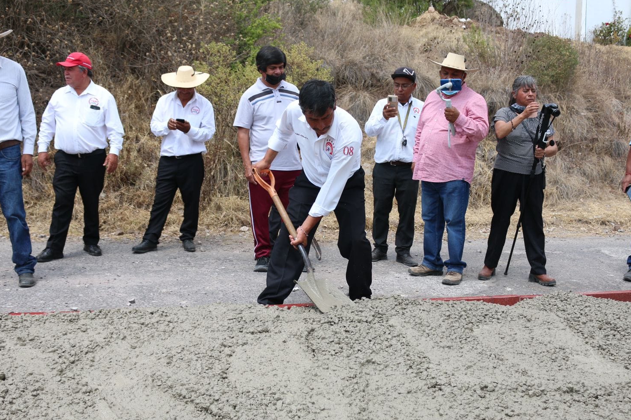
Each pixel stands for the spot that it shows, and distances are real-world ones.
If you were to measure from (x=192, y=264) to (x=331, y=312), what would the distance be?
252 cm

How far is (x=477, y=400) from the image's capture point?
122 inches

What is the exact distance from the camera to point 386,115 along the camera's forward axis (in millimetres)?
5773

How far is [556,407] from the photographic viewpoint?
120 inches

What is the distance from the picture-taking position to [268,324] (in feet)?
12.2

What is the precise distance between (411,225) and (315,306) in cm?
252

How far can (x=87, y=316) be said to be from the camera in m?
3.91

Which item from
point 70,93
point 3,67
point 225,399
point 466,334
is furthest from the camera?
point 70,93

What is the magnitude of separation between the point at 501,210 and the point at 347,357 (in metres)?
2.68

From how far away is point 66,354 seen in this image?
11.2 feet

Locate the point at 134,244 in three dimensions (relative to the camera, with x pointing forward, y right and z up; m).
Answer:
(6.82, -1.97, -0.37)

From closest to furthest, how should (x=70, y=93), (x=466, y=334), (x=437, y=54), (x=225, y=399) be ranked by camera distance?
1. (x=225, y=399)
2. (x=466, y=334)
3. (x=70, y=93)
4. (x=437, y=54)

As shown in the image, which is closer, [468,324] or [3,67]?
[468,324]

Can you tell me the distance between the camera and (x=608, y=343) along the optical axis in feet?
12.1

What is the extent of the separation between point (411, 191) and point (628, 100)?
26.6ft

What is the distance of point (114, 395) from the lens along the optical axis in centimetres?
308

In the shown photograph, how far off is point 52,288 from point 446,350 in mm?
3285

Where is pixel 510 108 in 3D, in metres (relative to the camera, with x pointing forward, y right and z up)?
(5.47, 1.70, 0.89)

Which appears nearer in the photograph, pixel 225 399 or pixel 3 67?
pixel 225 399

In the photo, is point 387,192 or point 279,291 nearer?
point 279,291

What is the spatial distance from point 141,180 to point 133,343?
5.18 metres

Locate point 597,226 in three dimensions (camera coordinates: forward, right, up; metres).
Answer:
(8.35, 3.74, -0.22)

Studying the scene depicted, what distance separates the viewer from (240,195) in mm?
8350
